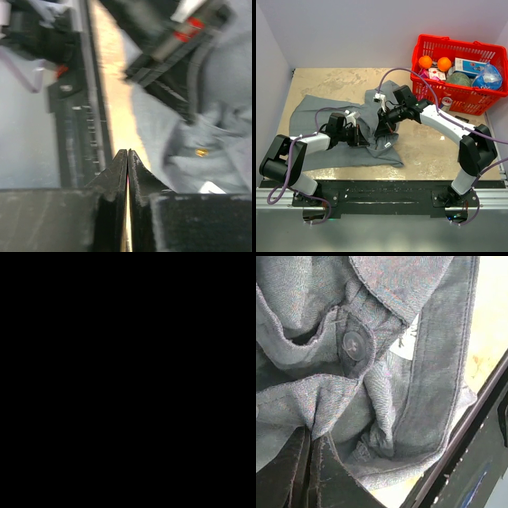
Which is at a greater distance from the camera, the spot at pixel column 482, row 388 or the spot at pixel column 331, row 272? the spot at pixel column 482, row 388
distance from camera to the spot at pixel column 461, row 454 in millimetres? 389 millimeters
Tell me the distance between the camera and the spot at pixel column 303, row 345. Measure in millimetres. 136 millimeters
Range to the spot at pixel column 492, row 427 in millimetres? 446 millimeters
